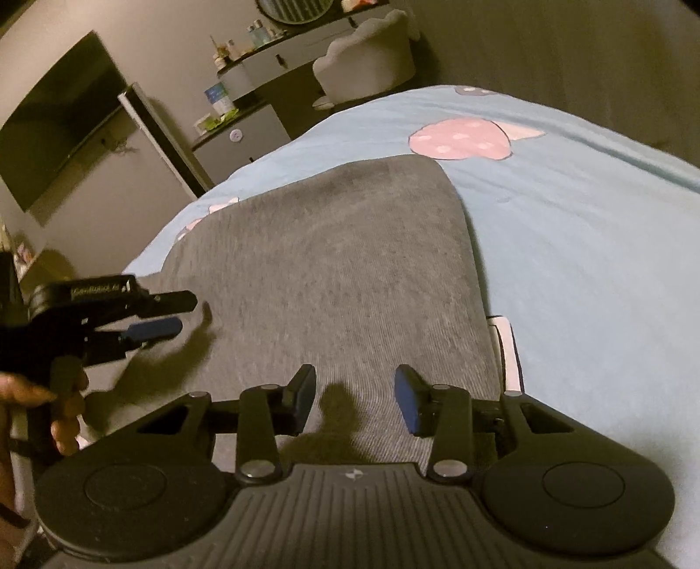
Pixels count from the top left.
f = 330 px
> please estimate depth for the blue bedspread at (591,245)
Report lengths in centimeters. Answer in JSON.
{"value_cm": 17.2}
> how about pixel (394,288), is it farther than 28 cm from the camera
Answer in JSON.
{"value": false}
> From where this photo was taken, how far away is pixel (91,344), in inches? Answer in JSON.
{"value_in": 7.6}
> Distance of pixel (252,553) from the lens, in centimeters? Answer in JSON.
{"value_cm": 3.7}
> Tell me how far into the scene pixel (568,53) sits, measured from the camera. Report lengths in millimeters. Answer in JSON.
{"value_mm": 597}
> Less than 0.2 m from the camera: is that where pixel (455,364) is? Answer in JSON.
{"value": true}
